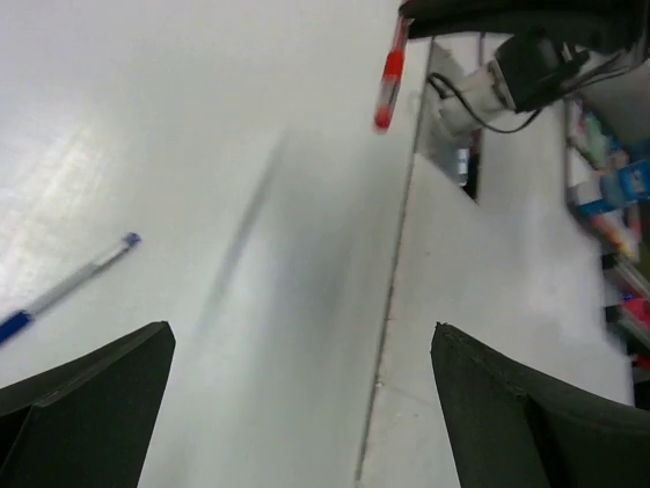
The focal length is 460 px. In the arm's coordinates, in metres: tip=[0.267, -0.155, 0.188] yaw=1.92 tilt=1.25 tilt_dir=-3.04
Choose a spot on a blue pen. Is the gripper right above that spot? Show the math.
Blue pen: at (11, 325)
Going straight down, the gripper lands at: (137, 378)
Error right in the picture ≈ -0.075 m
Error up in the picture ≈ 0.026 m
Picture right, in the arm's axes = (cos(yaw), sin(yaw)) = (cos(1.92), sin(1.92)) = (-0.342, 0.940)
Picture up, in the arm's axes = (-sin(yaw), cos(yaw)) = (-0.940, -0.342)
Move = error right × picture right + error up × picture up = -0.075 × (-0.342, 0.940) + 0.026 × (-0.940, -0.342) = (0.001, -0.079) m
Goal = tip + move = (0.267, -0.155) + (0.001, -0.079) = (0.268, -0.234) m
Distance to move = √(0.001² + (-0.079)²) = 0.079 m
Lined up (within 0.02 m)? 0.079 ≥ 0.02, so no
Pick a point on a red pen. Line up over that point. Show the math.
Red pen: at (395, 60)
Going straight down, the gripper lands at: (137, 378)
Error right in the picture ≈ 0.075 m
Error up in the picture ≈ 0.161 m
Picture right, in the arm's axes = (cos(yaw), sin(yaw)) = (cos(1.92), sin(1.92)) = (-0.342, 0.940)
Picture up, in the arm's axes = (-sin(yaw), cos(yaw)) = (-0.940, -0.342)
Move = error right × picture right + error up × picture up = 0.075 × (-0.342, 0.940) + 0.161 × (-0.940, -0.342) = (-0.177, 0.015) m
Goal = tip + move = (0.267, -0.155) + (-0.177, 0.015) = (0.090, -0.140) m
Distance to move = √((-0.177)² + 0.015²) = 0.178 m
Lined up before the move (within 0.02 m)? 0.178 ≥ 0.02, so no
